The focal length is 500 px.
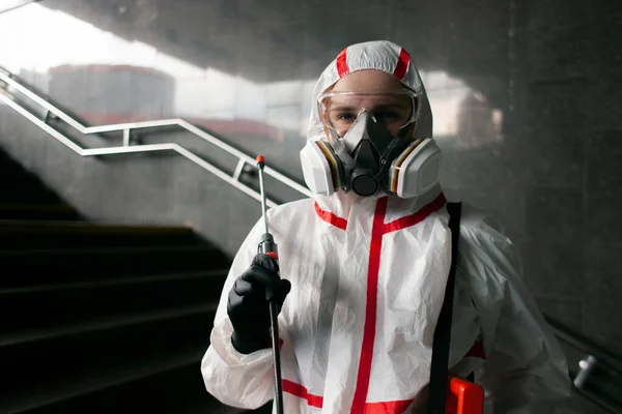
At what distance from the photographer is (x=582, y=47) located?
2.06 metres

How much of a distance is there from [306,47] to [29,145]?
8.62 feet

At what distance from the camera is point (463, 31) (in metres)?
2.30

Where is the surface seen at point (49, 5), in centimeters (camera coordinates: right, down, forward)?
(-209, -161, 396)

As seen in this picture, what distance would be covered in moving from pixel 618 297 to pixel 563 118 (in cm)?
76

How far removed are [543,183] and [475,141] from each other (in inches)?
13.7

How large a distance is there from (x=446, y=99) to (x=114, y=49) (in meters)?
2.52

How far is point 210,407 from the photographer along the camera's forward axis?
205 centimetres

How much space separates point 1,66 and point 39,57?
1.31 feet

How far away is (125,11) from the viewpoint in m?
3.55

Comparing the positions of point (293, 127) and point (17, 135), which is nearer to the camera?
point (293, 127)

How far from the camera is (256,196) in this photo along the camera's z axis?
9.52 feet

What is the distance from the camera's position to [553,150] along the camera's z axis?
2104 millimetres

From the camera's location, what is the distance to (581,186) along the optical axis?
2057mm

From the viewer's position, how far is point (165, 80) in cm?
336

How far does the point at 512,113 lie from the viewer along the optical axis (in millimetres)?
2191

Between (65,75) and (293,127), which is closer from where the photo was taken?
(293,127)

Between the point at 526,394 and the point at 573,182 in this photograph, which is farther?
the point at 573,182

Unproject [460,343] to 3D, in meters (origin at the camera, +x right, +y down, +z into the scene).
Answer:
(0.27, 0.24, 0.88)

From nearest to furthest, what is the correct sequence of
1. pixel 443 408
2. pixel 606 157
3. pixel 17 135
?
pixel 443 408 < pixel 606 157 < pixel 17 135

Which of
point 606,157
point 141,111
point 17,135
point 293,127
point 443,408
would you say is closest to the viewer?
point 443,408

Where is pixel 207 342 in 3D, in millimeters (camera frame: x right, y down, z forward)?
(-523, 686, 2516)

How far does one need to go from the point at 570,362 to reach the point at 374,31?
5.85ft
